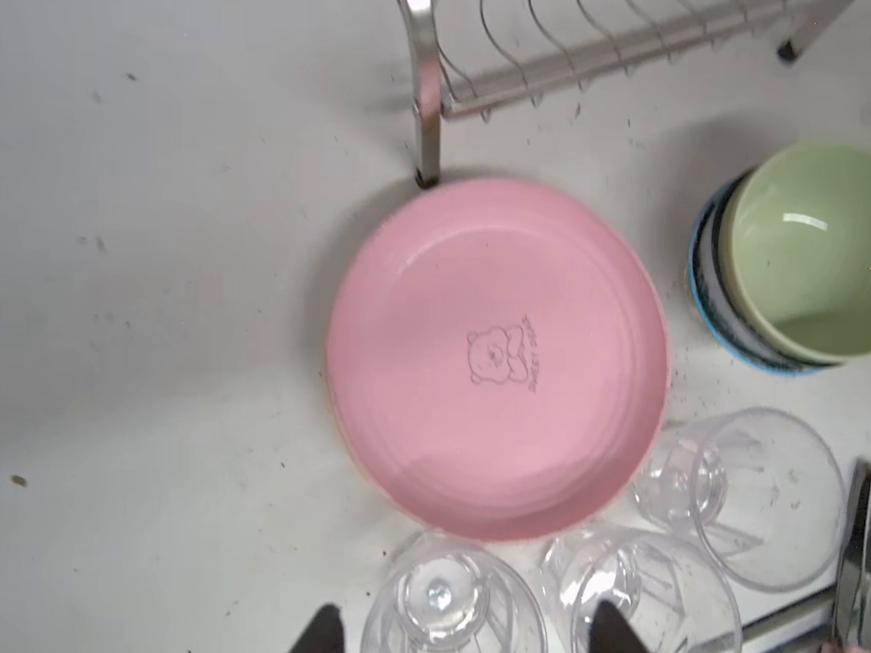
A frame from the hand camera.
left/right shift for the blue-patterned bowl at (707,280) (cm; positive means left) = -14
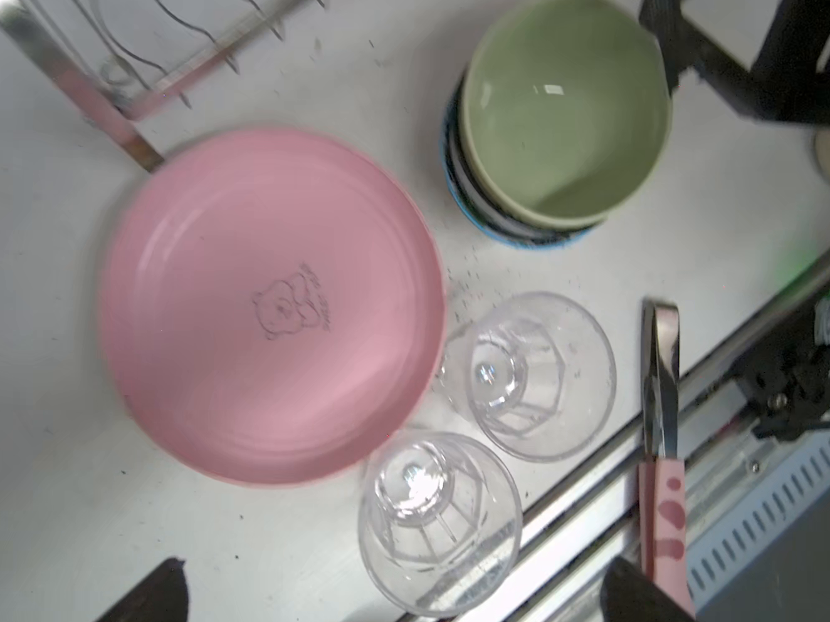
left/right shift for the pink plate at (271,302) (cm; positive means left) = +7
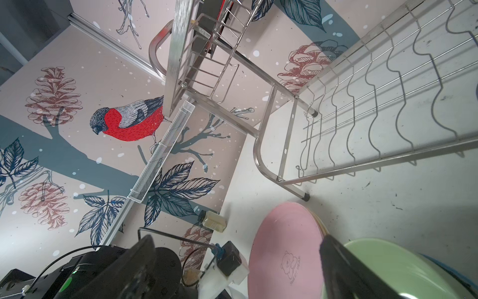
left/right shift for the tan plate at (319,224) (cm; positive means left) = -13
